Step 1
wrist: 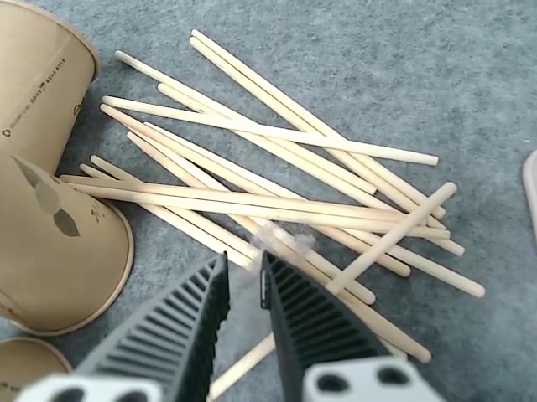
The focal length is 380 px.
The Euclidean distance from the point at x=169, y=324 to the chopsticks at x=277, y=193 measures 108 mm.
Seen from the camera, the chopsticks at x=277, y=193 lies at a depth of 191 mm.
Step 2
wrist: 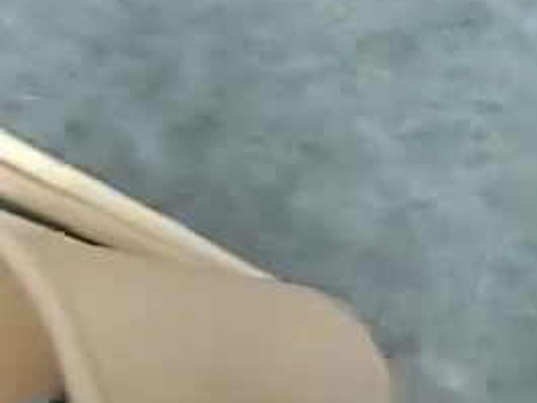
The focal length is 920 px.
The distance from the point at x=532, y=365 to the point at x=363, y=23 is 96 mm.
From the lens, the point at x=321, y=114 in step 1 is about 210 mm away.
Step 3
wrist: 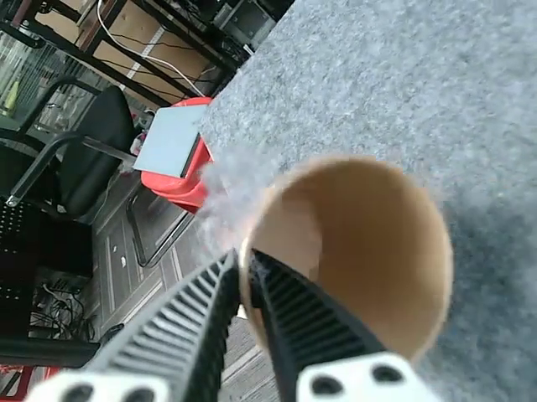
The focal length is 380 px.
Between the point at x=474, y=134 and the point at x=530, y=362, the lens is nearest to the point at x=530, y=362.
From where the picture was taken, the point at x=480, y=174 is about 152 mm away.
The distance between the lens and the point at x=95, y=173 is 977 mm.
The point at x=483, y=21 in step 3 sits 170 mm from the camera.
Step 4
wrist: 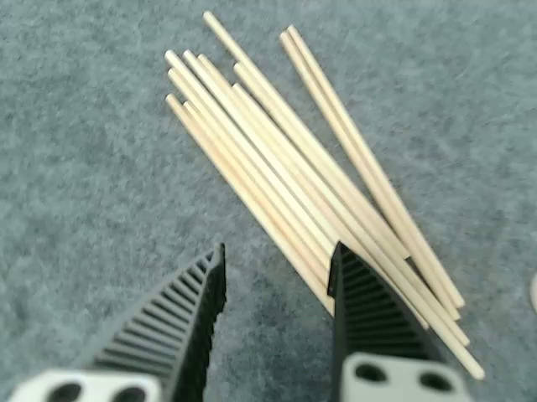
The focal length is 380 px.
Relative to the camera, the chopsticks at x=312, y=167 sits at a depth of 193 mm.
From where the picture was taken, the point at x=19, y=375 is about 138 mm away.
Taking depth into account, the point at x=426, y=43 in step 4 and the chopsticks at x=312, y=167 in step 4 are 124 mm apart.
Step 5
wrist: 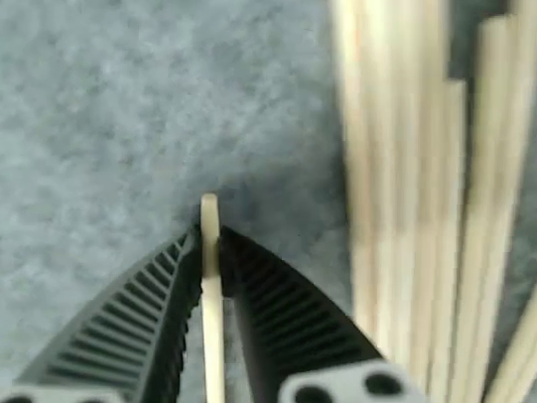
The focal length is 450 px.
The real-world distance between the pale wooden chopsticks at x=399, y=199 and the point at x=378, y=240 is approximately 13 mm.
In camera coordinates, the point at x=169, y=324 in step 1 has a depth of 93 mm.
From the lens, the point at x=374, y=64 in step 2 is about 241 mm away.
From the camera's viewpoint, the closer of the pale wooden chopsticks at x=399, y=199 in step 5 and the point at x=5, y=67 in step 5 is the point at x=5, y=67 in step 5.
